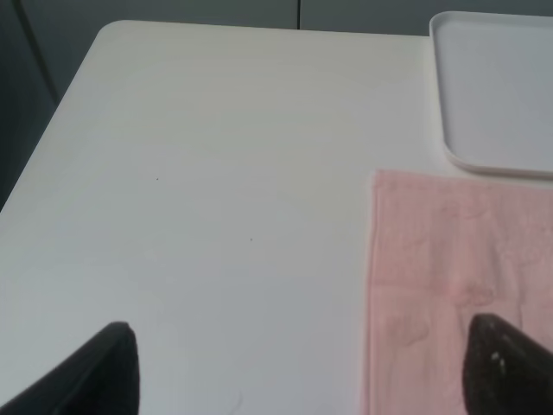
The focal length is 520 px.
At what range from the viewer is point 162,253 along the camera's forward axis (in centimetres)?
42.9

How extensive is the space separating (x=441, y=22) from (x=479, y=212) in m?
0.293

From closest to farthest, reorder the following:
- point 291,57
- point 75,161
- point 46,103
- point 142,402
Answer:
point 142,402 → point 75,161 → point 291,57 → point 46,103

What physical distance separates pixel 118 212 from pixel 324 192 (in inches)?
7.14

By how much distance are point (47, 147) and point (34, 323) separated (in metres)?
0.185

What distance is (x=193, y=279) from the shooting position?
0.415 meters

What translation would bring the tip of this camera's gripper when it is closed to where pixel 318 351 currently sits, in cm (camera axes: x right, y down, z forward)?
(2.4, 7.2, 25.8)

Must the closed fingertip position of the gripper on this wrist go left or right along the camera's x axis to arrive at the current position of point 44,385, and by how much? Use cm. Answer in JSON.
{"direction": "left", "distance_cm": 4.4}

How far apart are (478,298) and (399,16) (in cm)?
43.9

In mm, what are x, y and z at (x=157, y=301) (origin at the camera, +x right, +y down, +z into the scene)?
(-94, 69, 401)

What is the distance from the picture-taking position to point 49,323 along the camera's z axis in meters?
0.387

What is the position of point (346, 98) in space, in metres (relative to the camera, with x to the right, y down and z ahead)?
(0.070, -0.120, 0.558)

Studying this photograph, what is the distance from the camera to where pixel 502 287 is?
419 mm

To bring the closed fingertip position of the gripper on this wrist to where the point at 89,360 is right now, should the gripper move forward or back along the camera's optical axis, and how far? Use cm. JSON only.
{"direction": "back", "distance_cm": 2.4}

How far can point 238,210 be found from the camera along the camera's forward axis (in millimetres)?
459

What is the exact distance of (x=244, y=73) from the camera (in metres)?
0.577

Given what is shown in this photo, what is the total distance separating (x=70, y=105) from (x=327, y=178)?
10.70 inches

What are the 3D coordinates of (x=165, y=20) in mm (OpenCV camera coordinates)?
(-157, -259, 717)

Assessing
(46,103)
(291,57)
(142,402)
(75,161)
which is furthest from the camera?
(46,103)

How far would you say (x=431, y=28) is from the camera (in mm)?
630

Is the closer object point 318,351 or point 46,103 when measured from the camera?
point 318,351

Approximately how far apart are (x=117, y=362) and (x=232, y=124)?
0.435 m

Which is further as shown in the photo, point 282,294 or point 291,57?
point 291,57

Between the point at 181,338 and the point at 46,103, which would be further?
the point at 46,103

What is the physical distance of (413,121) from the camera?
538 mm

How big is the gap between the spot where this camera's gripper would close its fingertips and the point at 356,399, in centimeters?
26.1

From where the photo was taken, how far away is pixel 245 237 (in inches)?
17.38
